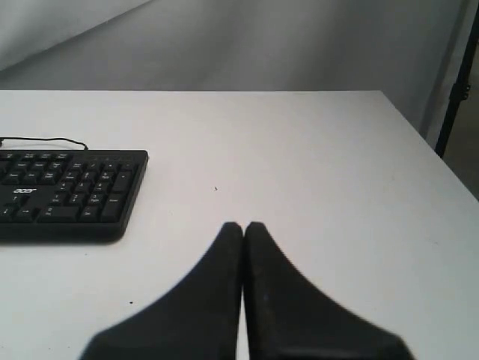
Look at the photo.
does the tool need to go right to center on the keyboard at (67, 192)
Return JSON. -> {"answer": false}
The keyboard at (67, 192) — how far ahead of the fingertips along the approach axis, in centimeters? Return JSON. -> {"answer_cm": 25.5}
